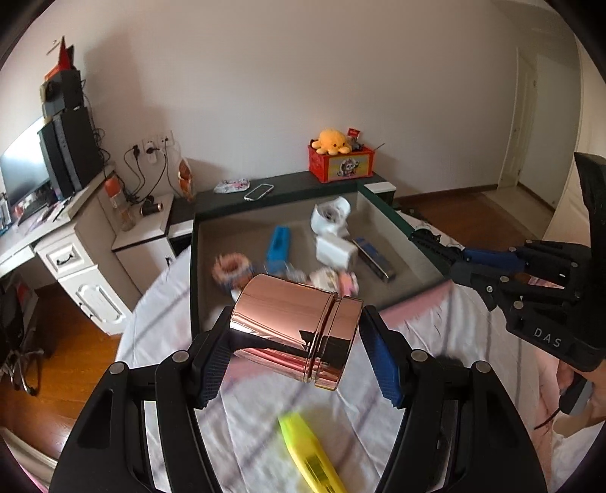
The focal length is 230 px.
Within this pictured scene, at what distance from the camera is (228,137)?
3.560 feet

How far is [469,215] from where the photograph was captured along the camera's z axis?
1693 millimetres

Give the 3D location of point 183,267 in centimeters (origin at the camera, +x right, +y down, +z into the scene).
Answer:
(-17.2, 2.7, 32.1)

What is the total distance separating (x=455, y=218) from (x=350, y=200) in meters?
1.785

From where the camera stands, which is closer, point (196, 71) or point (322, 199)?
point (322, 199)

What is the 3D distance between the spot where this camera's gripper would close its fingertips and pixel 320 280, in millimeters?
131

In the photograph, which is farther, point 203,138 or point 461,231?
point 461,231

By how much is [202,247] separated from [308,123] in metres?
1.128

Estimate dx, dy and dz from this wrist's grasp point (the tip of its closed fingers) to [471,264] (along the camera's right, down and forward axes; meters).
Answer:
(0.128, -0.024, 0.006)

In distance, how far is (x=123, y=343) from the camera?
0.718ft

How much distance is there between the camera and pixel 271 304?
0.307ft

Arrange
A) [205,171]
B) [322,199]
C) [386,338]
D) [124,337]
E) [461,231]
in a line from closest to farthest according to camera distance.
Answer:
[386,338]
[124,337]
[322,199]
[205,171]
[461,231]

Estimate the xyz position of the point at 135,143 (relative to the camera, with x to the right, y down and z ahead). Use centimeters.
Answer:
(-83.5, -54.9, 90.1)

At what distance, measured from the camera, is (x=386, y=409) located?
0.169m

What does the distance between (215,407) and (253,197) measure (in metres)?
1.026

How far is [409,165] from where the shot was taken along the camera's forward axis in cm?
157.8

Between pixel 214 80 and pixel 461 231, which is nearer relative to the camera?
pixel 214 80

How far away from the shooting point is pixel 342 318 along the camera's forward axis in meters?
0.088

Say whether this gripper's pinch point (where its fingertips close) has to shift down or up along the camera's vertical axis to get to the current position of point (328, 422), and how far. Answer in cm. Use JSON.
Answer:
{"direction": "down", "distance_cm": 12.0}

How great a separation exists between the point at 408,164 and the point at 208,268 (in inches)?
68.25

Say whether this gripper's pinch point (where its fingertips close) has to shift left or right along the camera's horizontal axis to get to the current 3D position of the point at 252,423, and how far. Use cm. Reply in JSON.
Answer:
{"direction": "left", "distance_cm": 4.1}

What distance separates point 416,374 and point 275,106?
1.287 meters

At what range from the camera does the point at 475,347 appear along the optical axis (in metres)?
0.197

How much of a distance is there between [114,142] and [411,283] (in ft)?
4.520

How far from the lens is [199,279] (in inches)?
10.04

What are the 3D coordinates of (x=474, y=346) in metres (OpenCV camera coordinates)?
(0.209, 0.115, 0.199)

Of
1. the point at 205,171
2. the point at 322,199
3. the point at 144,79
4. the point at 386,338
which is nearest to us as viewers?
the point at 386,338
